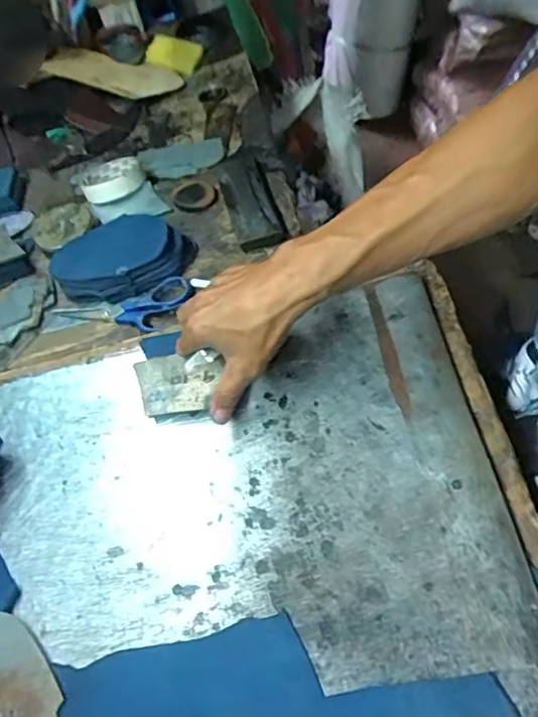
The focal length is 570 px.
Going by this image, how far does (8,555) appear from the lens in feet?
1.585

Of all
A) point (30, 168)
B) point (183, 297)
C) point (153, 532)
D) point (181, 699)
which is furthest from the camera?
point (30, 168)

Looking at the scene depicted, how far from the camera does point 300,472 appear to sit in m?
0.467

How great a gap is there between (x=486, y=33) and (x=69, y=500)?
175.2 centimetres

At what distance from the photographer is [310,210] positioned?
1.078 meters

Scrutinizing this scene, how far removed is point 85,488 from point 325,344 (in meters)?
0.249

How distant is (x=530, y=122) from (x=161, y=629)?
0.430 metres

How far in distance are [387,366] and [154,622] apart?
279 millimetres

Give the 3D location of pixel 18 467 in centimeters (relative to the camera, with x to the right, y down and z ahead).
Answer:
(-23.2, 10.2, 53.1)

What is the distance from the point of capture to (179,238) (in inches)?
25.92

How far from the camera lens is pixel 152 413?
513 mm

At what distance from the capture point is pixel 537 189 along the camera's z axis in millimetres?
374

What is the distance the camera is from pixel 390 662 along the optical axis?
0.384 meters

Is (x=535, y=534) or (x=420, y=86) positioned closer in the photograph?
(x=535, y=534)

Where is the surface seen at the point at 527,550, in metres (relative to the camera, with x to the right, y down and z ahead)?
(0.182, 0.135, 0.402)

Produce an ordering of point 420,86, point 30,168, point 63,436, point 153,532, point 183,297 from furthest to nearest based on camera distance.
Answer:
point 420,86
point 30,168
point 183,297
point 63,436
point 153,532

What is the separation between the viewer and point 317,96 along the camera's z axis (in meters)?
1.058

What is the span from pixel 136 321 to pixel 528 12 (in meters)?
1.592

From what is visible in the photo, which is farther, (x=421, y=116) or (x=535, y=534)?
(x=421, y=116)

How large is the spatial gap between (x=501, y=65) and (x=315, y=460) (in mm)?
1645

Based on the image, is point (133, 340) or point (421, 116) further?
point (421, 116)

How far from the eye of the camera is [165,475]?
49.2cm

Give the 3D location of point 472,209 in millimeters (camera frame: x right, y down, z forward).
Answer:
(136, -100, 383)
